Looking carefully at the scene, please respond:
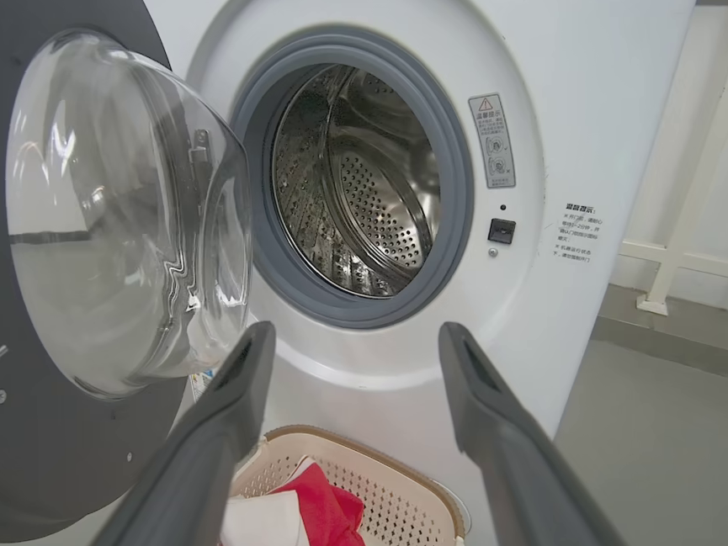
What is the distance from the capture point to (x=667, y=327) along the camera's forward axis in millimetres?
1111

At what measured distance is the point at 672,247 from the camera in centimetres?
112.5

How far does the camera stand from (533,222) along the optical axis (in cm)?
39.3

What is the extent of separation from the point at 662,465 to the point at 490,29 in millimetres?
838

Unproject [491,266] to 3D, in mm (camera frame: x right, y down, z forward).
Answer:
(129, -6, 430)

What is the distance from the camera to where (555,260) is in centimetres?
37.9

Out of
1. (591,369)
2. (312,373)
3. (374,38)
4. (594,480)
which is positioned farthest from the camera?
(591,369)

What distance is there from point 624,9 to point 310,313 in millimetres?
451

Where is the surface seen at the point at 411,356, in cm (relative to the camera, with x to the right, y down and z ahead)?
(5.7, 10.5, 51.2)

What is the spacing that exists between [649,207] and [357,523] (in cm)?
116.6

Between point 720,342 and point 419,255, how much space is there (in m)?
0.83

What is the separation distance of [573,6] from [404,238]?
0.59 metres

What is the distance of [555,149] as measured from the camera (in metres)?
0.35

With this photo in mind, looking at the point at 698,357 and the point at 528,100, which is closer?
the point at 528,100

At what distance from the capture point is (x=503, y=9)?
1.127ft

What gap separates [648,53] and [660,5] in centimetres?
3.0

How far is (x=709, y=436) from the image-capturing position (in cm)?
84.4

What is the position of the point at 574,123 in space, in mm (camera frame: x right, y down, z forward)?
(166, -119, 343)

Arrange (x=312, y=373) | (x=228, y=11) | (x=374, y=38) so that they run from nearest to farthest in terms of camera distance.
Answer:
(x=374, y=38), (x=228, y=11), (x=312, y=373)

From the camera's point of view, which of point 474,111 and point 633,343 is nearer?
point 474,111

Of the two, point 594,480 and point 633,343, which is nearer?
point 594,480

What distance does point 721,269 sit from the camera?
1.11m

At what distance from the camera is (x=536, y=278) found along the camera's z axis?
0.39 m
